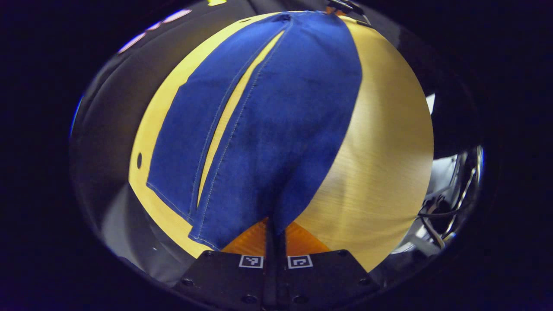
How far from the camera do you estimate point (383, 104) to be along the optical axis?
130mm

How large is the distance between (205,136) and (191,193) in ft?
0.350

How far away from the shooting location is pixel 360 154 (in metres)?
0.140

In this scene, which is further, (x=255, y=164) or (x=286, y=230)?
(x=255, y=164)

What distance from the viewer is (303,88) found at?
0.516ft

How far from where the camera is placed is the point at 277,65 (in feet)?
0.567

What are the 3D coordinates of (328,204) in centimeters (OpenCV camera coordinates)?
(6.1, 6.0, 14.3)

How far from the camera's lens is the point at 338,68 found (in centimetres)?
15.1

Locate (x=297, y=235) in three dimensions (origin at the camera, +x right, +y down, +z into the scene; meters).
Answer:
(0.017, 0.069, 0.093)

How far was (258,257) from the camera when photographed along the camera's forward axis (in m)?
0.060

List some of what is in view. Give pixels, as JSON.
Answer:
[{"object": "yellow worktop", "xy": [388, 164]}]

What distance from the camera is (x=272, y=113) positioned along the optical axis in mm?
162

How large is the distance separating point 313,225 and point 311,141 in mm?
115

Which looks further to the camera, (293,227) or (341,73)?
(341,73)

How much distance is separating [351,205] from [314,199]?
0.155ft

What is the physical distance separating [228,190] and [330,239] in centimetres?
14.9

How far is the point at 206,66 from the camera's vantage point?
0.726ft
